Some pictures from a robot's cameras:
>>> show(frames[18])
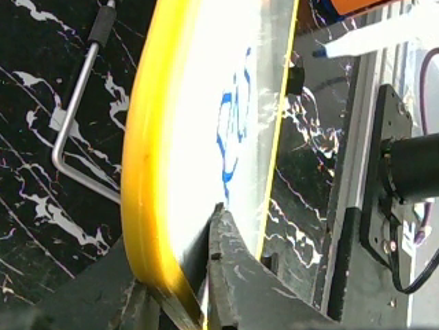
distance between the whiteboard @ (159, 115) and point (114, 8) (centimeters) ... 25.5
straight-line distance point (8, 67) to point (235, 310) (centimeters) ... 21.9
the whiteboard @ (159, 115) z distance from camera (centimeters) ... 8.3
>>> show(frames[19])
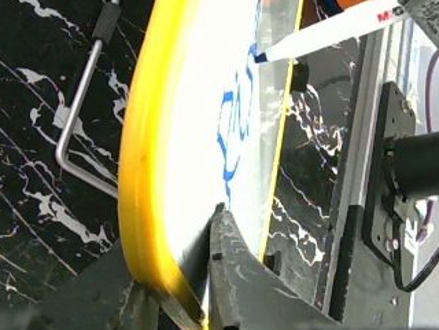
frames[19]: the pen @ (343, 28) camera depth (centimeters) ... 17.8
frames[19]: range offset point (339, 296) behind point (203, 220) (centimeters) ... 34.6
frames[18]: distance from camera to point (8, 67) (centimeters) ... 26.0
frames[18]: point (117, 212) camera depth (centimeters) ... 29.7
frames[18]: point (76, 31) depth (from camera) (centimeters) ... 29.6
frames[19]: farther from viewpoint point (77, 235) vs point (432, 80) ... point (432, 80)
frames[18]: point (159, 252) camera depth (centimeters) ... 8.7
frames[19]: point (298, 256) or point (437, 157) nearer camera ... point (298, 256)
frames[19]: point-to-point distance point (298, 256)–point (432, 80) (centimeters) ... 40.4
